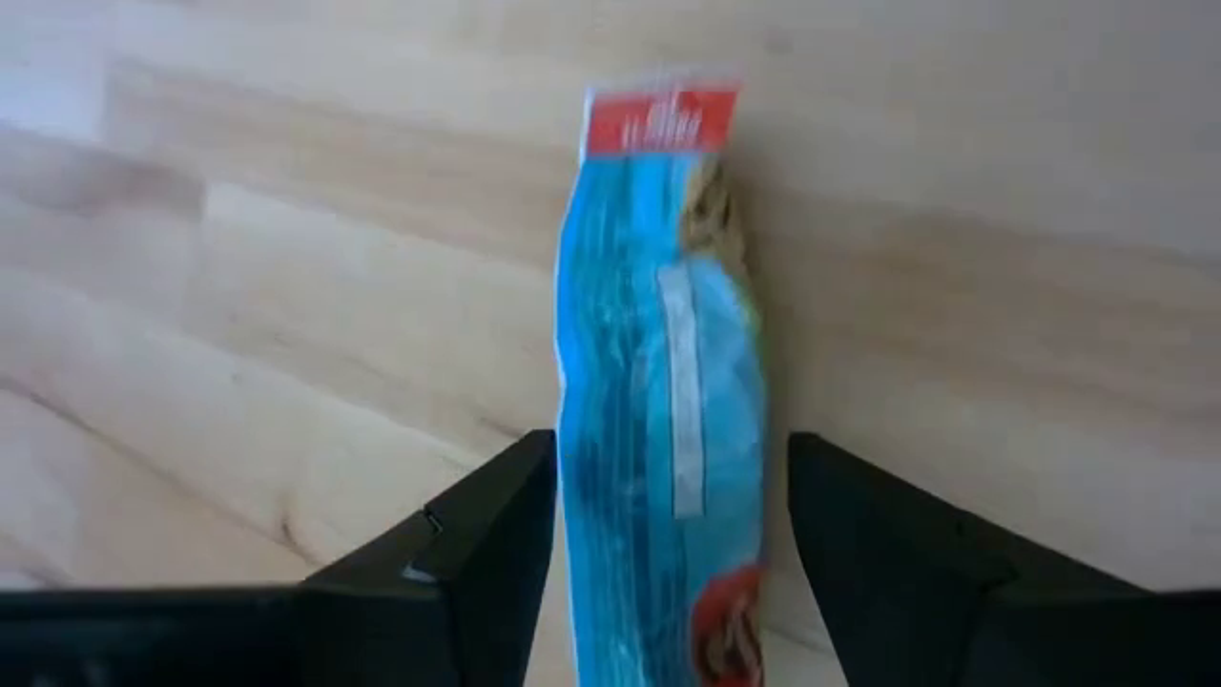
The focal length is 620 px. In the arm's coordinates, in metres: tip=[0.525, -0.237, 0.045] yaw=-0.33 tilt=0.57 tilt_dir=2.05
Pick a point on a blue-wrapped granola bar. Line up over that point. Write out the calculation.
Blue-wrapped granola bar: pixel (657, 327)
Going straight down, the gripper lands at: (672, 457)
Error right in the image ≈ 0.002 m
Error up in the image ≈ 0.022 m
Image right, in the arm's axes = (cos(yaw), sin(yaw)) = (cos(-0.33), sin(-0.33)) = (0.946, -0.324)
Image up, in the arm's axes = (-sin(yaw), cos(yaw)) = (0.324, 0.946)
Move = error right · image right + error up · image up = 0.002 · (0.946, -0.324) + 0.022 · (0.324, 0.946) = (0.009, 0.020) m
Goal = tip + move = (0.525, -0.237) + (0.009, 0.020) = (0.534, -0.217) m
Length of the move = √(0.009² + 0.020²) = 0.022 m
Lined up before the move (within 0.02 m)? 0.022 ≥ 0.02, so no
